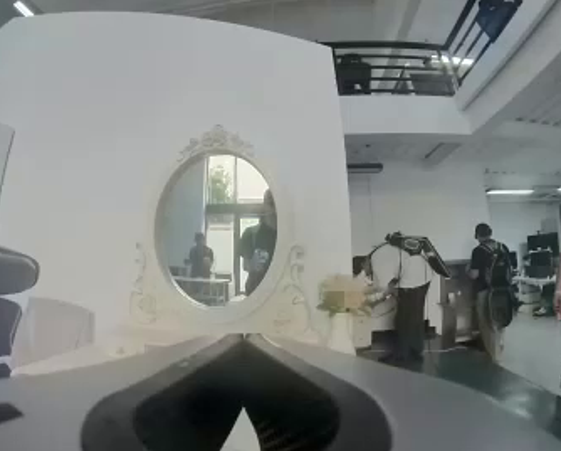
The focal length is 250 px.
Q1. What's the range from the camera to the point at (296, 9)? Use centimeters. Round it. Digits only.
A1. 374

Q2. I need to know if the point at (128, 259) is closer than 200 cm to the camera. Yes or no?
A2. yes

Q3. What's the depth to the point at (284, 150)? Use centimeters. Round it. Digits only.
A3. 90

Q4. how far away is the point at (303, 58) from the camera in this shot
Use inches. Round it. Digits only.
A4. 38

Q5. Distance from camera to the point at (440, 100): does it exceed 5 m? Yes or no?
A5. no

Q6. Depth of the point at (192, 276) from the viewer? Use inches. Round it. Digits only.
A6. 35

